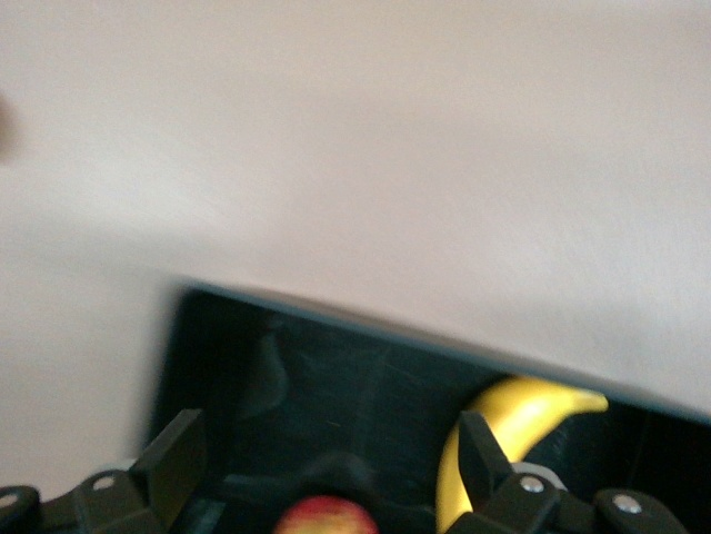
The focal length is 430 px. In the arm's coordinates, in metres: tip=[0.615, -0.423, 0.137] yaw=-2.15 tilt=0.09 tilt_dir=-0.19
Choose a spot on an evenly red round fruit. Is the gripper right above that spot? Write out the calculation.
Evenly red round fruit: at (324, 514)
Spot straight below the gripper: (351, 358)
Offset right in the image ≈ -0.017 m
Offset up in the image ≈ -0.091 m
Image right, in the arm's axes = (cos(yaw), sin(yaw)) = (cos(-2.15), sin(-2.15)) = (-0.547, -0.837)
Image up, in the arm's axes = (-sin(yaw), cos(yaw)) = (0.837, -0.547)
Move = offset right × image right + offset up × image up = -0.017 × (-0.547, -0.837) + (-0.091) × (0.837, -0.547) = (-0.067, 0.064) m
Goal = tip + move = (0.615, -0.423) + (-0.067, 0.064) = (0.548, -0.359) m
Length of the move = √((-0.067)² + 0.064²) = 0.093 m
Lined up (within 0.02 m)? 0.093 ≥ 0.02, so no
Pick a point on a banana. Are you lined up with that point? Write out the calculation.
Banana: at (522, 408)
Spot straight below the gripper: (351, 358)
Offset right in the image ≈ 0.112 m
Offset up in the image ≈ -0.030 m
Image right, in the arm's axes = (cos(yaw), sin(yaw)) = (cos(-2.15), sin(-2.15)) = (-0.547, -0.837)
Image up, in the arm's axes = (-sin(yaw), cos(yaw)) = (0.837, -0.547)
Move = offset right × image right + offset up × image up = 0.112 × (-0.547, -0.837) + (-0.030) × (0.837, -0.547) = (-0.086, -0.077) m
Goal = tip + move = (0.615, -0.423) + (-0.086, -0.077) = (0.529, -0.500) m
Length of the move = √((-0.086)² + (-0.077)²) = 0.115 m
Lined up (within 0.02 m)? 0.115 ≥ 0.02, so no
